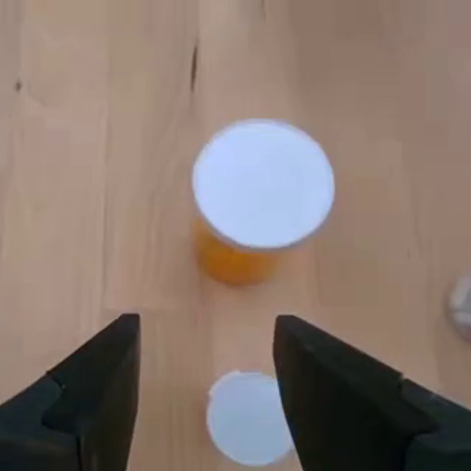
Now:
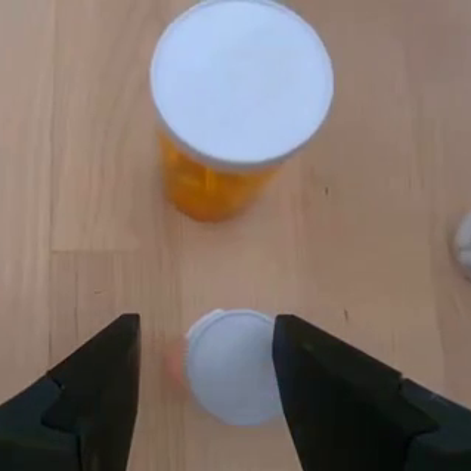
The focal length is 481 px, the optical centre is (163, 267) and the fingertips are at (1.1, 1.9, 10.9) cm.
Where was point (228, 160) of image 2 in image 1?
[250, 245]
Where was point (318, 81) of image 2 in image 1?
[322, 186]
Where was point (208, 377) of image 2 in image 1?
[226, 422]
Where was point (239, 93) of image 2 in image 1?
[261, 196]
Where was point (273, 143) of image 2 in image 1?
[287, 235]
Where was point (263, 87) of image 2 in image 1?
[279, 191]
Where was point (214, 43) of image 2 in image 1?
[243, 157]
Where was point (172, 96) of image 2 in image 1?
[211, 199]
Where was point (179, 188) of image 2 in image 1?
[211, 262]
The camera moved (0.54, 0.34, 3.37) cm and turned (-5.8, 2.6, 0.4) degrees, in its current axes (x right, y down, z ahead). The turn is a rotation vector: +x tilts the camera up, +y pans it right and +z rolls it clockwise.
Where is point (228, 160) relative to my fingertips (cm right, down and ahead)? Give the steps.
Match in image 1: (250, 245)
Lens distortion: small
Corrected for the turn = (250, 245) rotated by (5.8, -2.6, -0.4) degrees = (228, 196)
Shift in y = 196 - 160 = 36 px
Pixels from centre = 196 - 267 = -71 px
Depth = (focal length * move down - pixels from centre * move ahead) / shift = (481 * 0.34 - (-71) * 3.37) / 36 = (163.54 - (-239.27)) / 36 = 402.81 / 36 = 11.2 cm
Right of the camera = (x - centre x) * depth / focal length = (228 - 163) * 11.2 / 481 = 1.5 cm
Down from the camera = (y - centre y) * depth / focal length = (160 - 267) * 11.2 / 481 = -2.5 cm
Offset = (right, down, depth) - fingertips = (1.5, -2.5, 11.2) - (1.1, 1.9, 10.9) = (0.4, -4.4, 0.3) cm
Between the fingers? no
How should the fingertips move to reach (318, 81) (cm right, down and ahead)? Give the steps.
Match in image 1: (322, 186)
Lens distortion: small
Corrected for the turn = (322, 186) rotated by (5.8, -2.6, -0.4) degrees = (301, 135)
Shift in y = 135 - 81 = 54 px
Pixels from centre = 135 - 267 = -132 px
Depth = (focal length * move down - pixels from centre * move ahead) / shift = (481 * 0.34 - (-132) * 3.37) / 54 = (163.54 - (-444.84)) / 54 = 608.38 / 54 = 11.3 cm
Right of the camera = (x - centre x) * depth / focal length = (318 - 163) * 11.3 / 481 = 3.6 cm
Down from the camera = (y - centre y) * depth / focal length = (81 - 267) * 11.3 / 481 = -4.4 cm
Offset = (right, down, depth) - fingertips = (3.6, -4.4, 11.3) - (1.1, 1.9, 10.9) = (2.5, -6.3, 0.4) cm
Between the fingers? no
